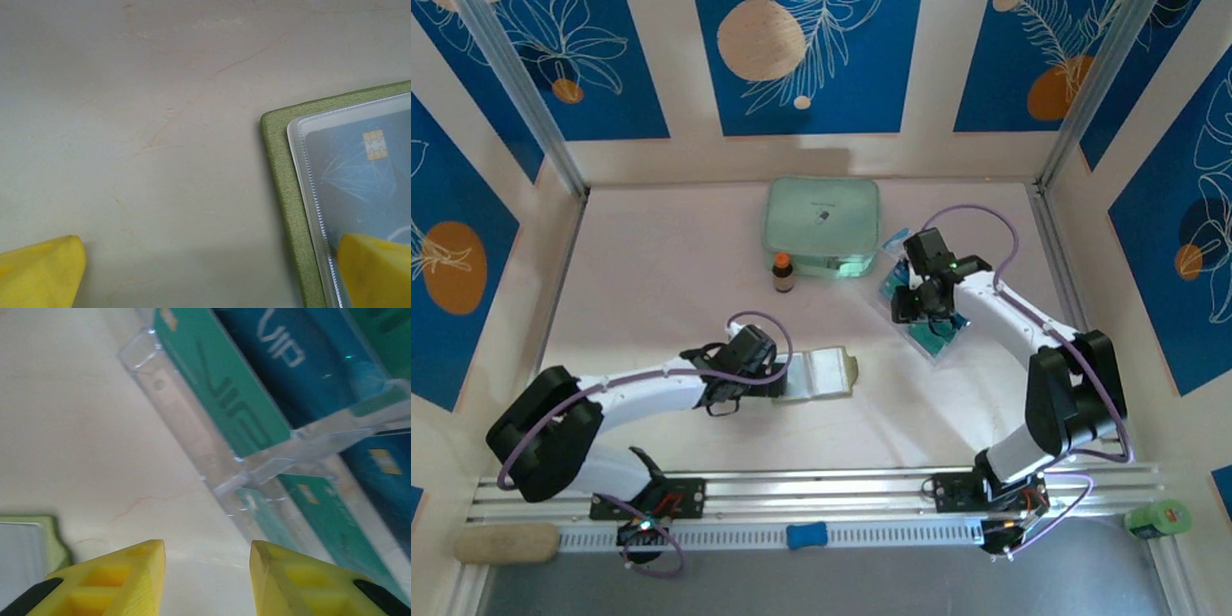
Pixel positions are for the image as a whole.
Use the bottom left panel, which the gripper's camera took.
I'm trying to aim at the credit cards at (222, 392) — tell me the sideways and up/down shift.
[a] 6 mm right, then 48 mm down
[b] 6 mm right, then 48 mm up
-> b
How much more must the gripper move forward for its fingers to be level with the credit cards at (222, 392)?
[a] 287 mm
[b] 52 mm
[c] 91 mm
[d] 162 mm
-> b
